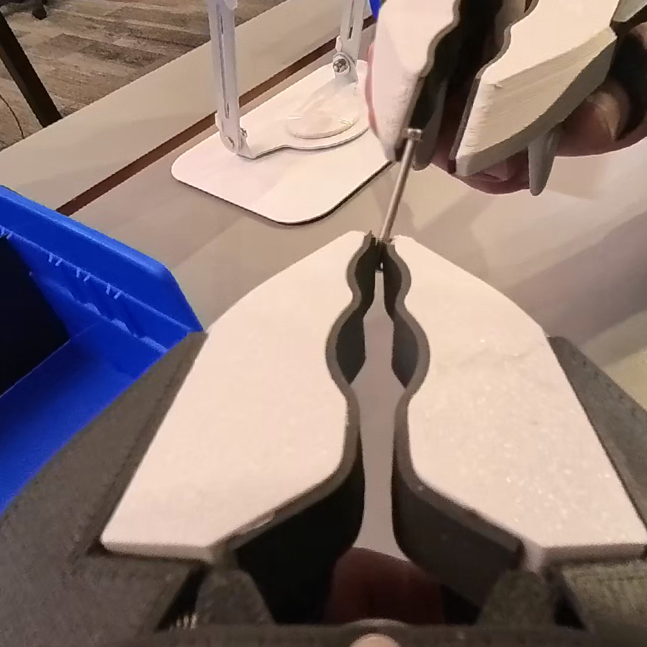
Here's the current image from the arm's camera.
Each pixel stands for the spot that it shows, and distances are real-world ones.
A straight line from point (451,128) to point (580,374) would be 136 millimetres long.
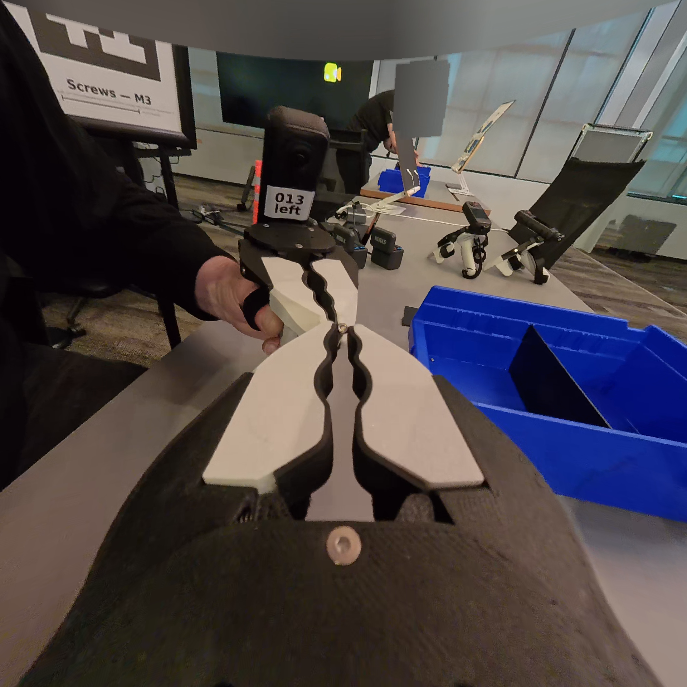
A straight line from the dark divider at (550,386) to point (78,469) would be 451 millimetres long.
